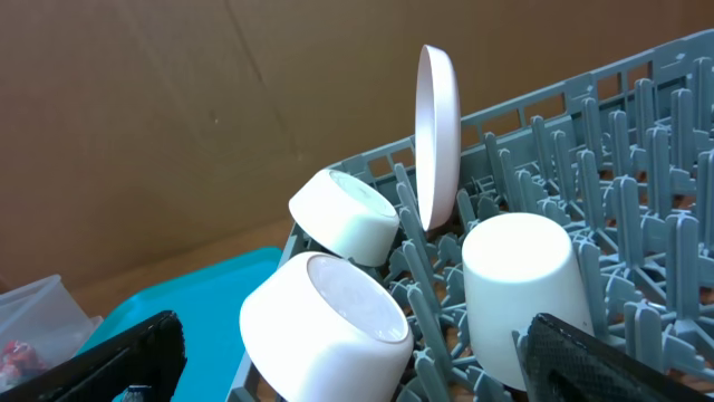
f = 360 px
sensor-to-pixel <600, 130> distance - 0.406 m
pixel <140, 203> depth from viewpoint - 0.667 m
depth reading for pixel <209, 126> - 0.594 m
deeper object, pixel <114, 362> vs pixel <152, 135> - Pixel <152, 135>
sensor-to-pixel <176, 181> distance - 0.642 m
